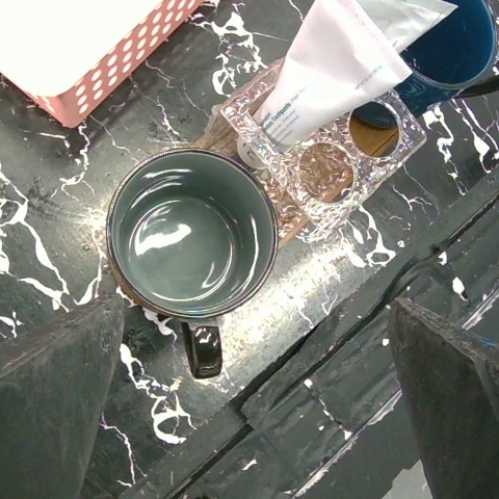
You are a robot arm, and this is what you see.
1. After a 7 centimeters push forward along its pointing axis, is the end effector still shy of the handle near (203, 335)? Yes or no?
No
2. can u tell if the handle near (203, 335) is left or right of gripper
Left
